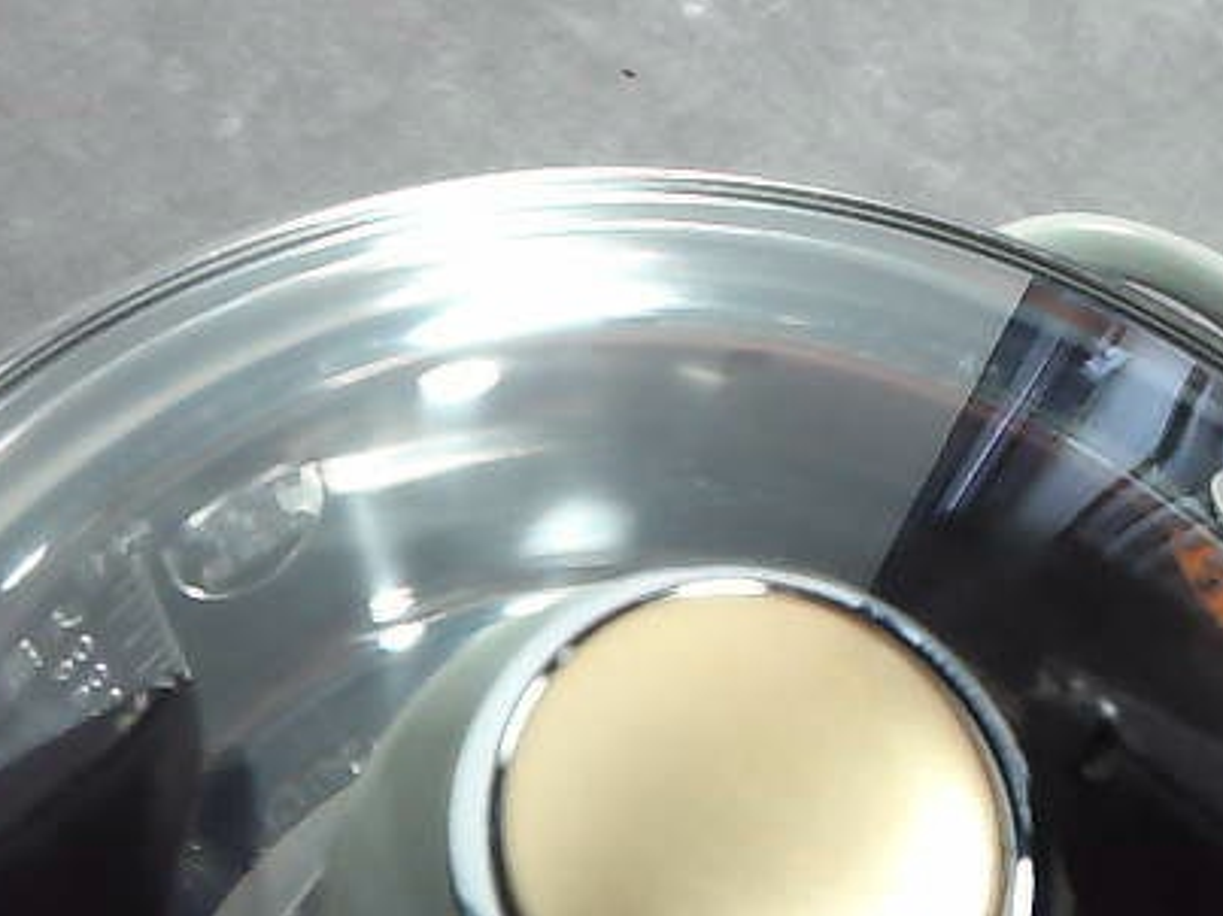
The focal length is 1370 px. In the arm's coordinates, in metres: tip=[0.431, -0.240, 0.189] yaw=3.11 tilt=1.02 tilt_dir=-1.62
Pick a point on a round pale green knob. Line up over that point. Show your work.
Round pale green knob: at (751, 838)
Where the gripper would land: (613, 713)
Error right in the picture: about 0.010 m
Error up in the picture: about -0.020 m
Picture right, in the arm's axes = (cos(yaw), sin(yaw)) = (cos(3.11), sin(3.11)) = (-1.000, 0.032)
Picture up, in the arm's axes = (-sin(yaw), cos(yaw)) = (-0.032, -1.000)
Move = error right * picture right + error up * picture up = 0.010 * (-1.000, 0.032) + (-0.020) * (-0.032, -1.000) = (-0.009, 0.020) m
New position = tip + move = (0.431, -0.240) + (-0.009, 0.020) = (0.422, -0.220) m
Length of the move = sqrt((-0.009)^2 + 0.020^2) = 0.022 m
Lined up already (within 0.02 m)? 0.022 >= 0.02, so no
